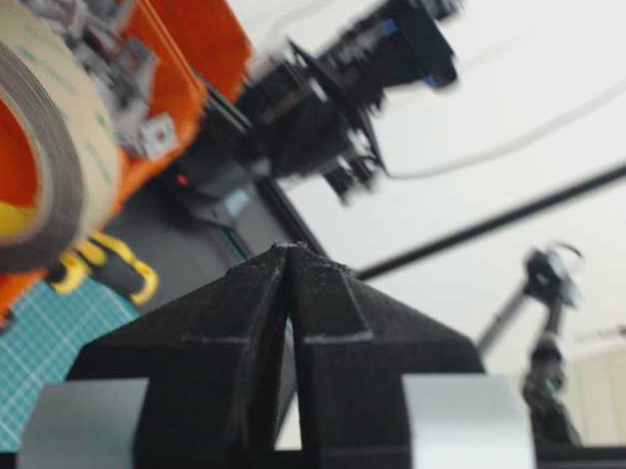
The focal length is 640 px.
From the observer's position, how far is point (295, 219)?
1.013 meters

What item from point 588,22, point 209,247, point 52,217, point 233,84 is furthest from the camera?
point 588,22

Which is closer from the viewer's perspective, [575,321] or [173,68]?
[173,68]

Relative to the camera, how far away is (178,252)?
0.770 metres

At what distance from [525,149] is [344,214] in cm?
62.4

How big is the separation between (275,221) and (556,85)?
1.158 m

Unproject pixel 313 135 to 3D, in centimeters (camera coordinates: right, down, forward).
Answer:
(0.0, -8.2, 52.3)

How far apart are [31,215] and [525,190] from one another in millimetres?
1897

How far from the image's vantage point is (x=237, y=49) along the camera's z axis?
47.4cm

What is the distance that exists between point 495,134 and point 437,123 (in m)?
0.174

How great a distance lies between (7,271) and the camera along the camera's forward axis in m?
0.280

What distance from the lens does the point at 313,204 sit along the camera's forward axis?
2.201 metres

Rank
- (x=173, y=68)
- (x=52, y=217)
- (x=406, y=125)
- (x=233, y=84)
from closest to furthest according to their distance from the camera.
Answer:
(x=52, y=217), (x=173, y=68), (x=233, y=84), (x=406, y=125)

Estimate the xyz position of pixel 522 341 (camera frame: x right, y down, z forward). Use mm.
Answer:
(715, 366, 2181)

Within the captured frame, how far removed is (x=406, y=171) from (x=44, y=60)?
1873mm

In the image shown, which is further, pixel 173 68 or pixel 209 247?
pixel 209 247

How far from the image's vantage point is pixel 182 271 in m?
0.765

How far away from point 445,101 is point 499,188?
33.7 cm

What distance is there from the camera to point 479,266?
2.178 metres

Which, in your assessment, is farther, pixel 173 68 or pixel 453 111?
pixel 453 111

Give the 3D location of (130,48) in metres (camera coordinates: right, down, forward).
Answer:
(-0.106, -0.108, 0.367)

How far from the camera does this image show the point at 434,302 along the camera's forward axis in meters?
2.296

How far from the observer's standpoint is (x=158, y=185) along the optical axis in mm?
787
